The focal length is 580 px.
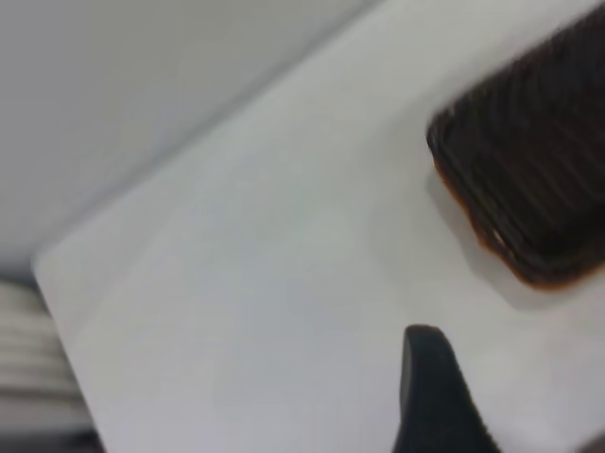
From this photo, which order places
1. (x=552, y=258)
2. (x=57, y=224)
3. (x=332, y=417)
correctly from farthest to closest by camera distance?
(x=57, y=224) → (x=332, y=417) → (x=552, y=258)

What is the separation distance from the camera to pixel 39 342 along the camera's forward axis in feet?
2.702

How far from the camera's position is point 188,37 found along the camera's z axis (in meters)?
0.688

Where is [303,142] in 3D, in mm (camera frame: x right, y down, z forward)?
(-7, -120, 765)

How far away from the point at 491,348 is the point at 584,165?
0.693ft

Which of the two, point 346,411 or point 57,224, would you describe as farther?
point 57,224

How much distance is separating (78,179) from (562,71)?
0.607 metres

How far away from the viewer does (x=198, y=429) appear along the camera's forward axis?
68.9cm

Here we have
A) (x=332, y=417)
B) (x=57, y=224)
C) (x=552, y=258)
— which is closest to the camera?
(x=552, y=258)

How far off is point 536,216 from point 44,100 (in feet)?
1.794

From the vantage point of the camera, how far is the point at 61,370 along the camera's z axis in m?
0.860

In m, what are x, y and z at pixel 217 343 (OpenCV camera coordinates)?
(-0.112, 0.137, 0.714)

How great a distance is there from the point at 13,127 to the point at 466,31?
55.7cm

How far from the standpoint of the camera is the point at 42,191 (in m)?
0.769

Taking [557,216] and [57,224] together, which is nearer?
[557,216]

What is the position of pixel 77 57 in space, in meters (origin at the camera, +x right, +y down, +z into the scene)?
(-0.251, -0.191, 0.633)

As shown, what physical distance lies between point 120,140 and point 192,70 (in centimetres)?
13.5

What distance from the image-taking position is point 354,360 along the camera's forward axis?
65.6cm

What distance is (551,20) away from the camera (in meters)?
0.709

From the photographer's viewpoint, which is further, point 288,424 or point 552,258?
point 288,424

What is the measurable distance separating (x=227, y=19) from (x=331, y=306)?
36.5 cm

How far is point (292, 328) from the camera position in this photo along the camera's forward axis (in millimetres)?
690

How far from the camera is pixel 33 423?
32.98 inches
